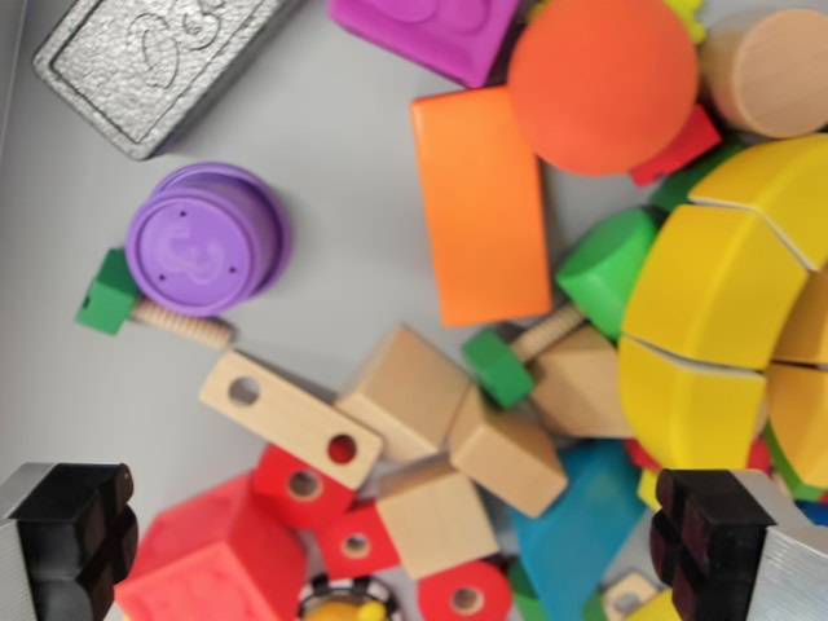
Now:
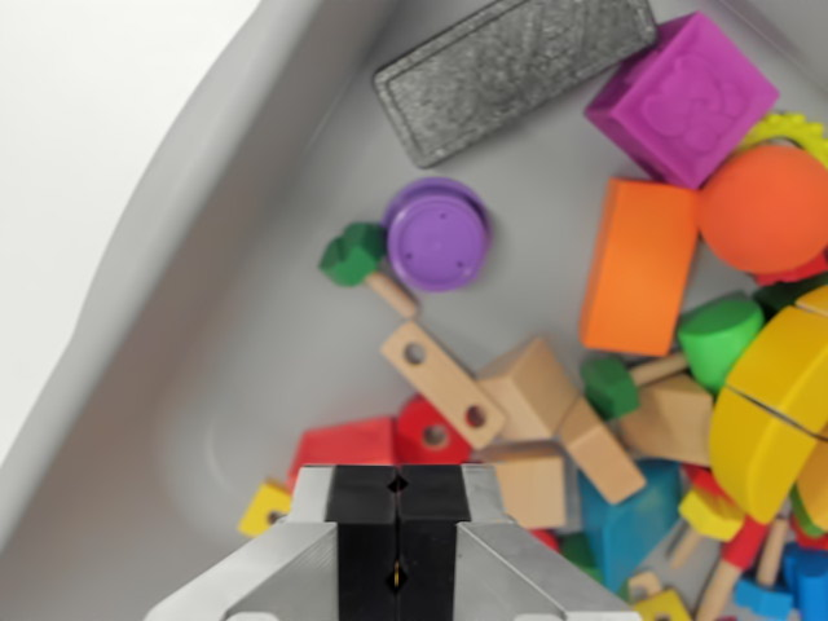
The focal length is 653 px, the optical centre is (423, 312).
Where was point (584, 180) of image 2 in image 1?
[378, 116]
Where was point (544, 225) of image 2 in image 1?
[349, 188]
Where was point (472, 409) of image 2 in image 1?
[338, 440]
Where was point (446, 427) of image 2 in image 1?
[313, 470]
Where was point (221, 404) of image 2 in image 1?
hidden
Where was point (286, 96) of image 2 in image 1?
out of view
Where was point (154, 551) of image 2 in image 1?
out of view
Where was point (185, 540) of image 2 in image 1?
out of view
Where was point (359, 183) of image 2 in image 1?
[97, 201]
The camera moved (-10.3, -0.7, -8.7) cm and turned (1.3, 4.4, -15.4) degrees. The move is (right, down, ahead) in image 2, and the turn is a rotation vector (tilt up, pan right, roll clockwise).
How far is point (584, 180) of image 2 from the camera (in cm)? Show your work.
Same point in image 1: (378, 116)
Lens distortion: small
Without the rotation = (378, 116) rotated by (-1.3, -4.4, 15.4) degrees = (380, 119)
Shift in x = 380 - 584 = -204 px
Pixels from centre = 380 - 423 = -43 px
Depth = (focal length * move right - pixels from centre * move ahead) / shift = (653 * (-10.3) - (-43) * (-8.7)) / (-204) = (-6725.9 - 374.1) / (-204) = -7100 / (-204) = 34.8 cm
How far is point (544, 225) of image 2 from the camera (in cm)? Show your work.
Same point in image 1: (349, 188)
Lens distortion: small
Without the rotation = (349, 188) rotated by (-1.3, -4.4, 15.4) degrees = (333, 180)
Shift in x = 333 - 544 = -211 px
Pixels from centre = 333 - 423 = -90 px
Depth = (focal length * move right - pixels from centre * move ahead) / shift = (653 * (-10.3) - (-90) * (-8.7)) / (-211) = (-6725.9 - 783) / (-211) = -7508.9 / (-211) = 35.6 cm
